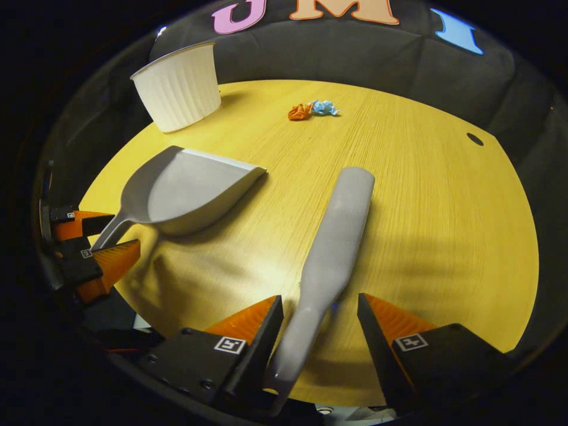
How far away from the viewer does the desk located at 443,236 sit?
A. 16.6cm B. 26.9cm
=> A.
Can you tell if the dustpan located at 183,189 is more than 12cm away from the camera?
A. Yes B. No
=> A.
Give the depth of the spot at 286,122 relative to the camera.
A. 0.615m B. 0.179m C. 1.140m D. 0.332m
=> D.
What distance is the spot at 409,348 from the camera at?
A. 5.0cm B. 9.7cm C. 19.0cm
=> A.
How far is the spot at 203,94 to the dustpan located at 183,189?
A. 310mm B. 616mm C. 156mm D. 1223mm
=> A.
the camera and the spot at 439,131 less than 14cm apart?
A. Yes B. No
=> B.
